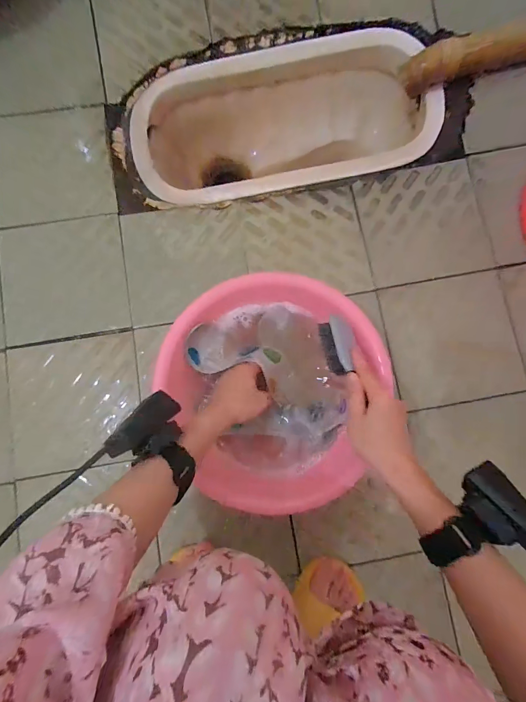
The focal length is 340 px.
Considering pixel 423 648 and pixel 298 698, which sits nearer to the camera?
pixel 298 698

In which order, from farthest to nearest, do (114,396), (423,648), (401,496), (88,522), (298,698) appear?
(114,396)
(401,496)
(88,522)
(423,648)
(298,698)

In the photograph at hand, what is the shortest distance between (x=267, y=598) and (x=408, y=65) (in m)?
0.753

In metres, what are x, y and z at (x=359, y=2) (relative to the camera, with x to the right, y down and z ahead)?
(0.166, -0.604, 0.588)

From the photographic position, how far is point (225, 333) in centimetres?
49.6

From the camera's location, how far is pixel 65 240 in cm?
52.1

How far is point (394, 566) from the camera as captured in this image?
0.504m

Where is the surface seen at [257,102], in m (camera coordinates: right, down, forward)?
(-0.011, -0.518, 0.707)

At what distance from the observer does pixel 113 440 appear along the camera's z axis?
11.40 inches

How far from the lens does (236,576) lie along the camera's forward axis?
0.202 m

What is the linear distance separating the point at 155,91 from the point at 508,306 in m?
0.705

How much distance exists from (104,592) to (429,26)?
0.893 metres

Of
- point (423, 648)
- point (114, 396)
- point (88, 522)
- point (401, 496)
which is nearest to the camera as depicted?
point (423, 648)

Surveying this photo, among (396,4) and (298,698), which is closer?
(298,698)

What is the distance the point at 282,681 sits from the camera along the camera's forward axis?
169 millimetres

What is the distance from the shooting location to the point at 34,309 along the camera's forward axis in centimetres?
53.9

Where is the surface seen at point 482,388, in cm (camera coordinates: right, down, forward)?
(33.7, 5.8, 52.1)

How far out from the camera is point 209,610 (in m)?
0.183

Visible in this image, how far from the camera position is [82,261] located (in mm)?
527

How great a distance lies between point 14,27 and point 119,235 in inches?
14.10

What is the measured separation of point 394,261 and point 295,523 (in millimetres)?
440

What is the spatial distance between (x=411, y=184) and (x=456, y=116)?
14.1 centimetres

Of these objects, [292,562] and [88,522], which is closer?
[88,522]
